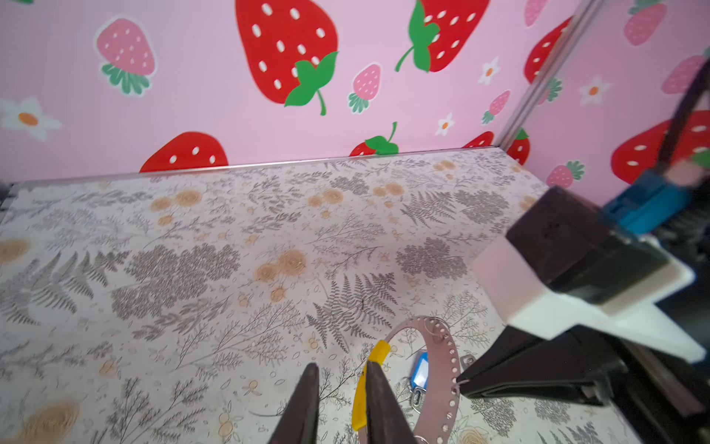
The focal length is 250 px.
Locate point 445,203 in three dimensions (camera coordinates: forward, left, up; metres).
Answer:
(0.557, -0.228, 0.063)

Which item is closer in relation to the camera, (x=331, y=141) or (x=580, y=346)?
(x=580, y=346)

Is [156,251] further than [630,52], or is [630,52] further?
[630,52]

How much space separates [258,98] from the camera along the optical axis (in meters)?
0.472

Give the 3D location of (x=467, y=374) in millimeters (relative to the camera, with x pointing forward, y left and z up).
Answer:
(172, -86, -92)

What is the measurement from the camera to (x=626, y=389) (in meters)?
0.133

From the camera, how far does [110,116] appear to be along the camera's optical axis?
0.404 meters

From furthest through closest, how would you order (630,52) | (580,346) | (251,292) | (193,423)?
(630,52)
(251,292)
(193,423)
(580,346)

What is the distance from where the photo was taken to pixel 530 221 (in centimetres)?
9.4

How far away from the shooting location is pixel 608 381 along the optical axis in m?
0.125

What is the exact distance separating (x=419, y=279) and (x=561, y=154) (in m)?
0.638

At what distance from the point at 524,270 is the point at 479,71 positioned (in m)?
0.715

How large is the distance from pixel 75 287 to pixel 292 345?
0.283 meters

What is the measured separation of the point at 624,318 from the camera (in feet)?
0.296

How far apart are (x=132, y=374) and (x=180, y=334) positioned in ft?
0.174

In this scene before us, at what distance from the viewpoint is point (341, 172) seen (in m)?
0.562

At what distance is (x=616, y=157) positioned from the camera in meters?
0.603

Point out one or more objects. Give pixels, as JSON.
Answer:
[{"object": "keyring", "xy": [437, 369]}]
